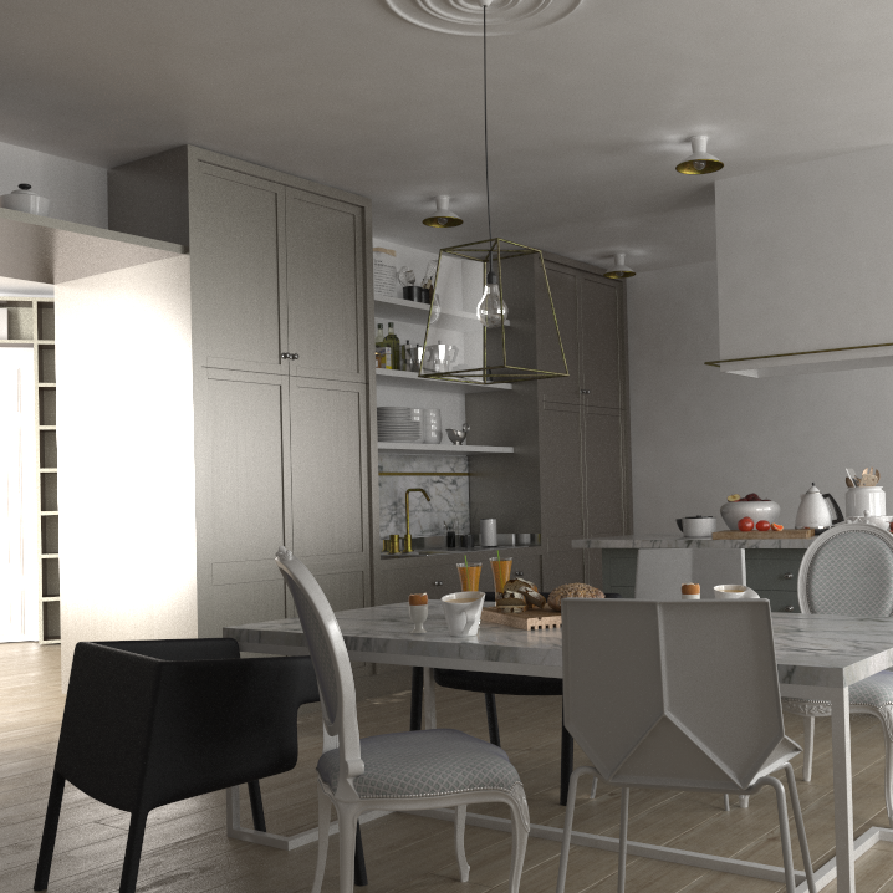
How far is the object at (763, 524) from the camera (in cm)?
478.3
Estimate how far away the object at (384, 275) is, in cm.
596.1
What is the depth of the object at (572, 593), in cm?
299.2
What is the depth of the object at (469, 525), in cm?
629.7
